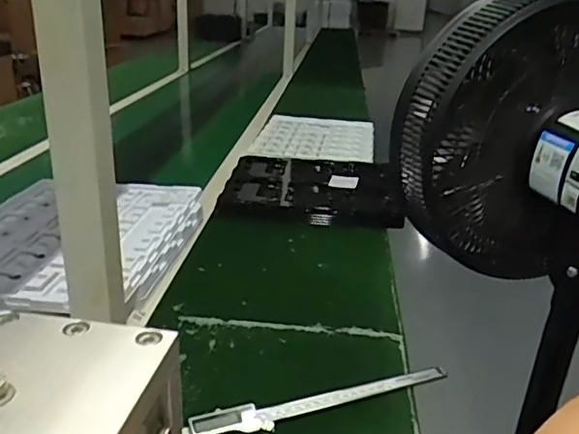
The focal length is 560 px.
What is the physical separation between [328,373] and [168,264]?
27.6cm

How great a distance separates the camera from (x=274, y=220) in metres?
0.913

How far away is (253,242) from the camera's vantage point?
32.62 inches

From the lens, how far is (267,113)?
5.125 feet

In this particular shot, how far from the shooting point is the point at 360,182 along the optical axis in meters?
1.046

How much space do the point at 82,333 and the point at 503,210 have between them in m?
0.478

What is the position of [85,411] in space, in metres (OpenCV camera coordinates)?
(-0.065, 0.062, 0.180)

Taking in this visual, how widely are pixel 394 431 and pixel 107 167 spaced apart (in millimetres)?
352

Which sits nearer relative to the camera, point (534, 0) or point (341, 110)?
point (534, 0)

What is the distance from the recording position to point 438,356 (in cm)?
90.5

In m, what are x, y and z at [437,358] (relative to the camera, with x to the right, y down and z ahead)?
(0.237, 0.228, 0.908)

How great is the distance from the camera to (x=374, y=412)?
533 millimetres

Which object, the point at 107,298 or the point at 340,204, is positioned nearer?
the point at 107,298

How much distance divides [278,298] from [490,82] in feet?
1.168

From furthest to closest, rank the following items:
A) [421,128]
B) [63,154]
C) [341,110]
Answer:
[341,110] > [421,128] > [63,154]

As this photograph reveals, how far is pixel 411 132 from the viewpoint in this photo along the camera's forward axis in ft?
2.419

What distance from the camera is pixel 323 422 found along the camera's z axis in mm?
514

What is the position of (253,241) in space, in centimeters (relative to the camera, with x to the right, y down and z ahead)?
(-5.3, 3.6, 83.0)

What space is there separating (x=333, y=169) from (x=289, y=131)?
14.66 inches

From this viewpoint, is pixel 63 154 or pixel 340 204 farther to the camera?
pixel 340 204

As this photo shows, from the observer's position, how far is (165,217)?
83.7 cm

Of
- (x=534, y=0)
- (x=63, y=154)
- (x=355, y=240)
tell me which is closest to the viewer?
(x=63, y=154)

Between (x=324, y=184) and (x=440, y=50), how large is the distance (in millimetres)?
480
